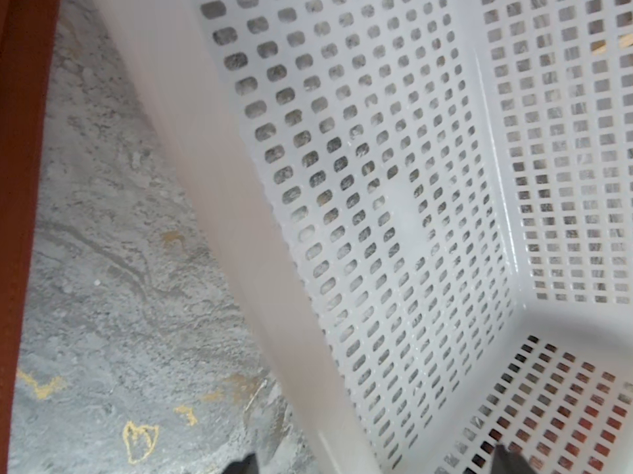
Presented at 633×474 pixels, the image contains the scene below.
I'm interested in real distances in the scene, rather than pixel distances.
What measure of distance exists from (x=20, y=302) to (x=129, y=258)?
33mm

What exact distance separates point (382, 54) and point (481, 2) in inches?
3.05

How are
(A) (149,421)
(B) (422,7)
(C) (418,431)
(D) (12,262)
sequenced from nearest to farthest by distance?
1. (D) (12,262)
2. (A) (149,421)
3. (B) (422,7)
4. (C) (418,431)

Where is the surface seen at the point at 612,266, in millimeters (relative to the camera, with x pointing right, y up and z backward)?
(196, -19, -268)

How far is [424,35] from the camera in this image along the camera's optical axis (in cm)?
24.4

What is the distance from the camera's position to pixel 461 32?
0.861 feet

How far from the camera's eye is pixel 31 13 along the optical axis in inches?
5.78

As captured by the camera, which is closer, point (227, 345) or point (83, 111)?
point (83, 111)

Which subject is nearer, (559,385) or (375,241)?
(375,241)

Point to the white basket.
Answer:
[233, 244]

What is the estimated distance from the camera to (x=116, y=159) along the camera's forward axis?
0.167 metres

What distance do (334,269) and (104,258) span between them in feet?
0.336

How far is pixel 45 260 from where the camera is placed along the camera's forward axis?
16.0cm

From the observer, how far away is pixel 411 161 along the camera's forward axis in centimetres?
25.4

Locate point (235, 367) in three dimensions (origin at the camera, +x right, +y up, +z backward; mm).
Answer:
(-34, -54, -203)

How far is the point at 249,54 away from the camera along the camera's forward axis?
18.9cm

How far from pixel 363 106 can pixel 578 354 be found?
222 mm

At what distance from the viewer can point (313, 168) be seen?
0.213 m
